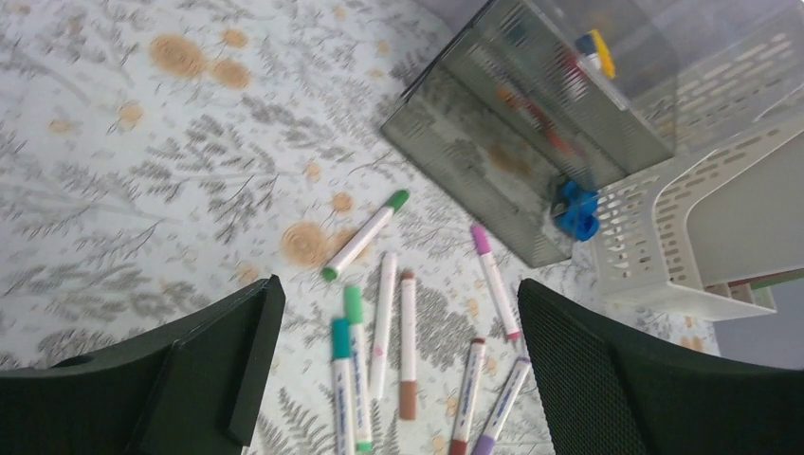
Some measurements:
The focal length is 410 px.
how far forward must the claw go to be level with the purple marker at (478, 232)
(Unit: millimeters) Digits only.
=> 200
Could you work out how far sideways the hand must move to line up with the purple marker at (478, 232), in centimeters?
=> right: 8
